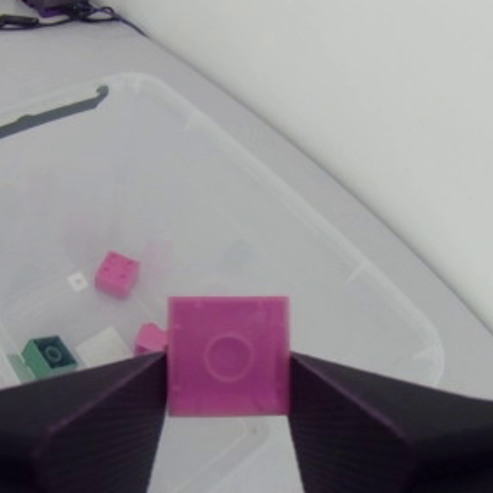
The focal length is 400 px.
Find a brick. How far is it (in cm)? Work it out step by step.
Location: (225, 355)
Endpoints: (228, 297), (228, 414)
Size in the image = 414 − 297 = 117 px
Actual size ≈ 3.0 cm
Depth = focal length × actual size / size in the image = 400 × 3.0 / 117 = 10.3 cm
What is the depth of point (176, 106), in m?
0.256
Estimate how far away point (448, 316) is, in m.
0.444
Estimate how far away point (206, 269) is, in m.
0.293
